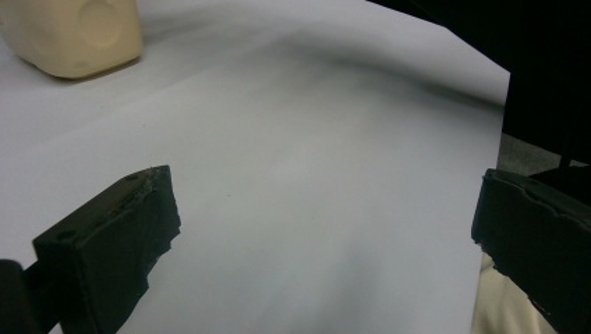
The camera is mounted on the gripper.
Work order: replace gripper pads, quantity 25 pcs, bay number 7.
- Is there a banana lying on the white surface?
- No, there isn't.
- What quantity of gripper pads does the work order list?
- 25 pcs
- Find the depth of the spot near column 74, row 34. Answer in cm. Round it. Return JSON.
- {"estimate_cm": 21}
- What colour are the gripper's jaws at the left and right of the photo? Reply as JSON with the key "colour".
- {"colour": "black"}
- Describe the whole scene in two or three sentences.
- A gripper with two dark, rough-edged jaws is held open over a mostly bare white surface. The lower part of a cream-coloured container is visible in the top left corner. A dark shape fills the top right, and soft shadows fall across the surface.
